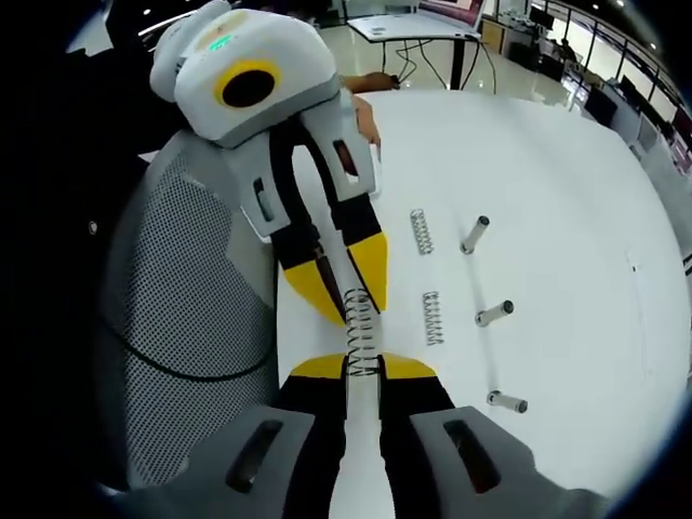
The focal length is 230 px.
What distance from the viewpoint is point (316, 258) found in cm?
12.5

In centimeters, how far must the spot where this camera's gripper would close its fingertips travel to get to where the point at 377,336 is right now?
9.1

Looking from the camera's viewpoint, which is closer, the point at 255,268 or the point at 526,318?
the point at 526,318

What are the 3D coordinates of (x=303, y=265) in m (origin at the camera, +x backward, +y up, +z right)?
(-0.125, -0.004, -0.028)

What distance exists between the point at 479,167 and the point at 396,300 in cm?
23.9

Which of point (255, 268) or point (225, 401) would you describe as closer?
point (225, 401)

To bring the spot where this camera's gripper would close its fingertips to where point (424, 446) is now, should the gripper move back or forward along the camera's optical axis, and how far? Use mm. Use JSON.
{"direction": "back", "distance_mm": 84}

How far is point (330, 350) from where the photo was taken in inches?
8.43

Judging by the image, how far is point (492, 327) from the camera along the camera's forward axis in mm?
197

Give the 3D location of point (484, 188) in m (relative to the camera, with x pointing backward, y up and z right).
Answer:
(-0.269, 0.096, 0.181)

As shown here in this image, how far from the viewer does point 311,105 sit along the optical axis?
0.332 feet

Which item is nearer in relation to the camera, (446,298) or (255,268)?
(446,298)

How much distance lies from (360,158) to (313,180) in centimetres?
21.9

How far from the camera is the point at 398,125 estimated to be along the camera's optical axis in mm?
347

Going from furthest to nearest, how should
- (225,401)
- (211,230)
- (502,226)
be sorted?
(502,226)
(211,230)
(225,401)

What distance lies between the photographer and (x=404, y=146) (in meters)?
0.320

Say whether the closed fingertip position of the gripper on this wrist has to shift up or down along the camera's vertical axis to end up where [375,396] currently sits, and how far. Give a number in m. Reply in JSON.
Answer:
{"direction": "down", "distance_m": 0.069}

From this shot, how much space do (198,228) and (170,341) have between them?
115 millimetres

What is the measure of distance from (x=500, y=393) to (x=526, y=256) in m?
0.161

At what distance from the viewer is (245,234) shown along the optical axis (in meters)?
0.259

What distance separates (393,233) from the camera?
259mm

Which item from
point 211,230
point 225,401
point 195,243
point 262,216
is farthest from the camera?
point 211,230

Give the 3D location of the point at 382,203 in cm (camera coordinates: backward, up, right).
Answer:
(-27.9, 6.8, 3.6)

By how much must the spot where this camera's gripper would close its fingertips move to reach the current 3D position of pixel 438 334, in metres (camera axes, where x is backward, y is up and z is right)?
(-0.079, -0.013, 0.079)

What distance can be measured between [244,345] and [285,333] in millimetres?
47

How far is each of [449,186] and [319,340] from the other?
0.814 ft

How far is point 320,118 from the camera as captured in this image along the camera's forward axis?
108 millimetres
